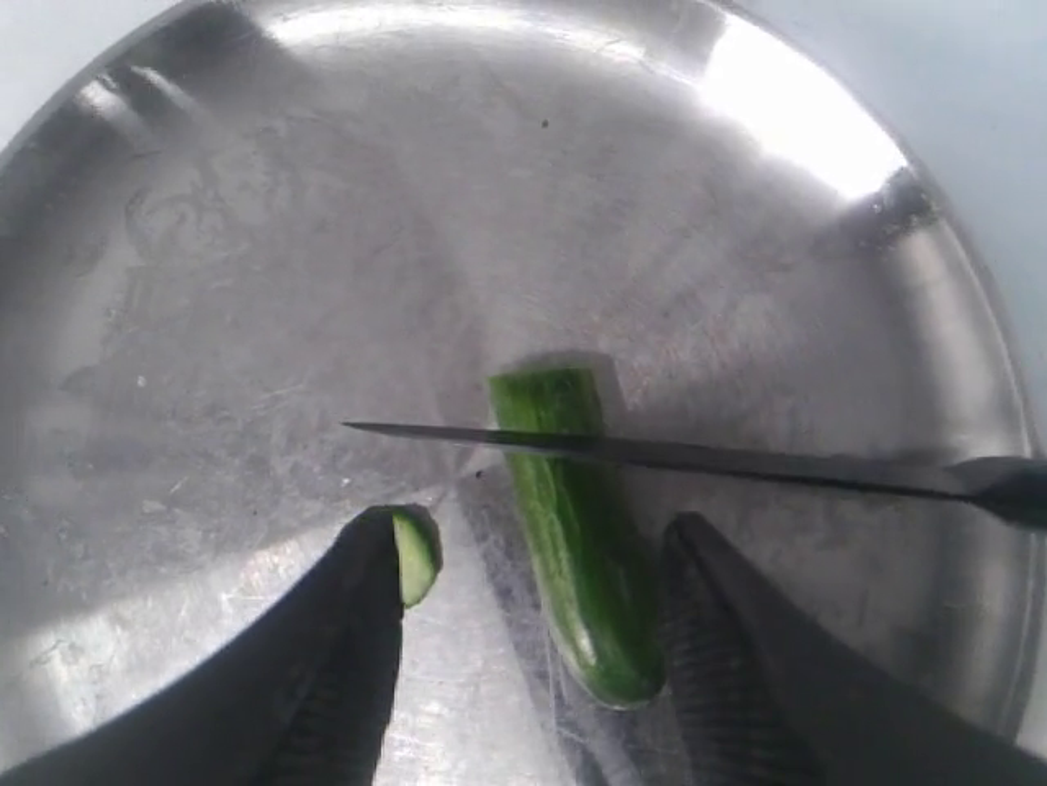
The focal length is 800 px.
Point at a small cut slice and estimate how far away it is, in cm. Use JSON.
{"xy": [417, 555], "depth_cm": 18.6}
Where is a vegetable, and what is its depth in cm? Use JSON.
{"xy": [576, 542], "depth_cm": 17.6}
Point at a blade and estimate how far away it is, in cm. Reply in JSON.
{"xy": [687, 460], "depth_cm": 19.1}
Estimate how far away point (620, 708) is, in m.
0.180
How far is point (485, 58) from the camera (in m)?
0.206
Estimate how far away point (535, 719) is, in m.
0.186
